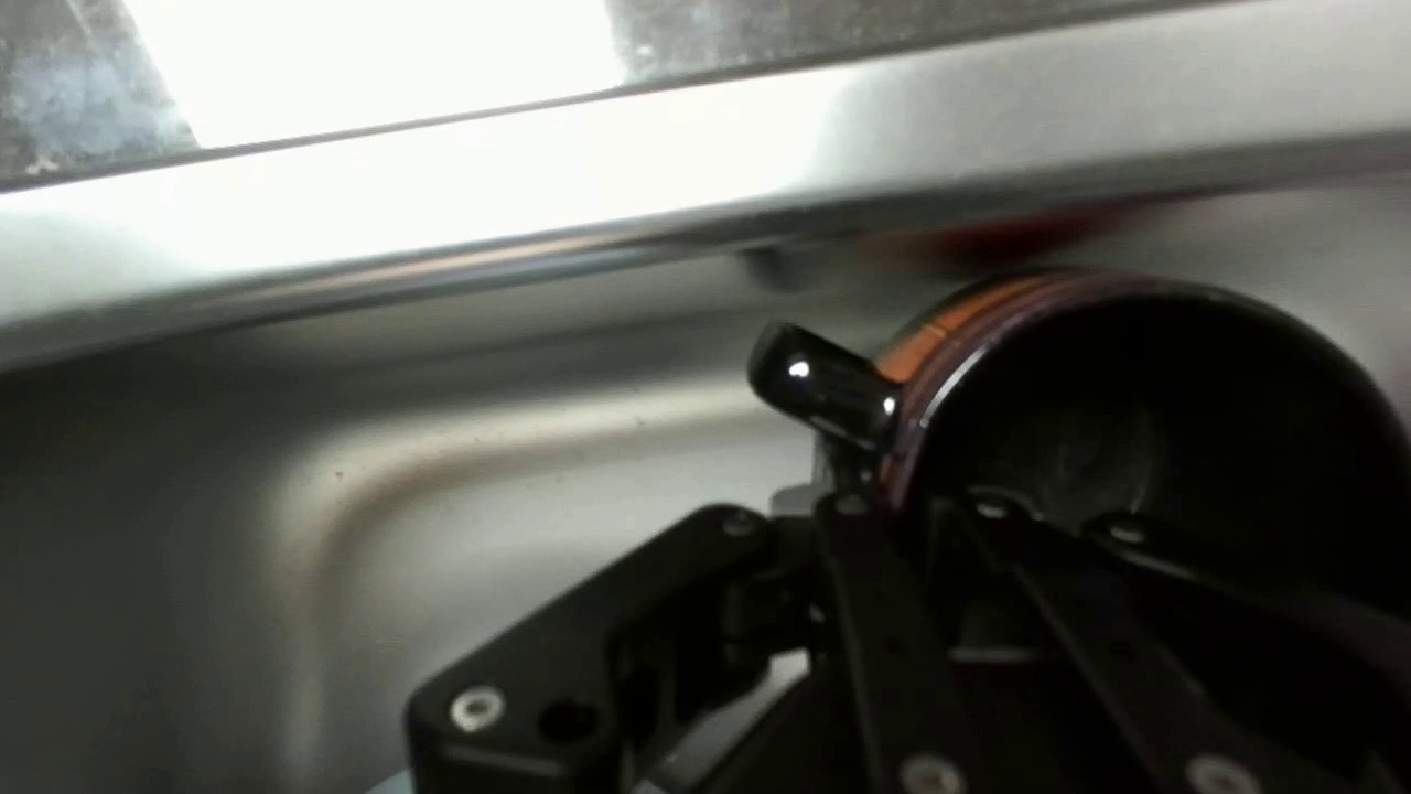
- estimated width of the short handle at column 822, row 382: 0.016 meters.
- the short handle at column 822, row 382 major axis length: 0.028 meters.
- the short handle at column 822, row 382 depth from viewpoint: 0.148 meters.
